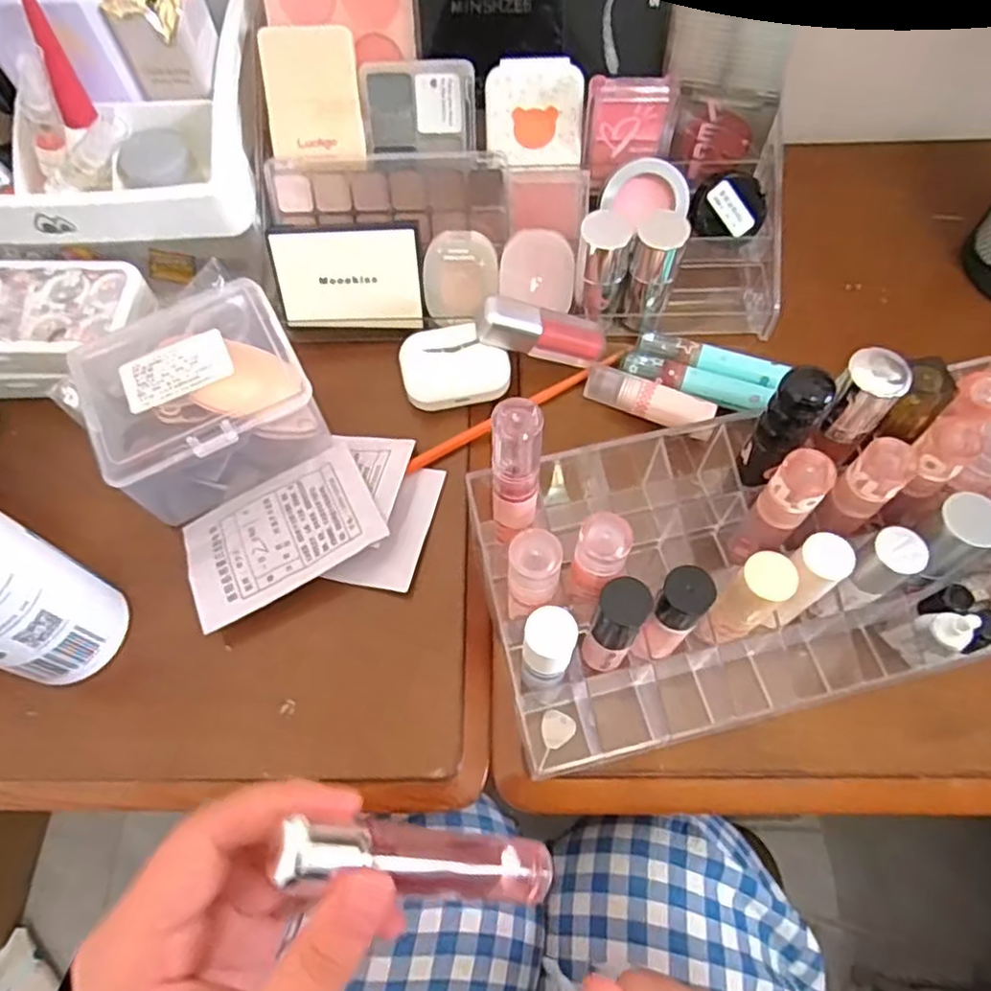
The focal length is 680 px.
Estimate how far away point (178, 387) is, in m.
0.32
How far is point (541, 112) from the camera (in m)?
0.36
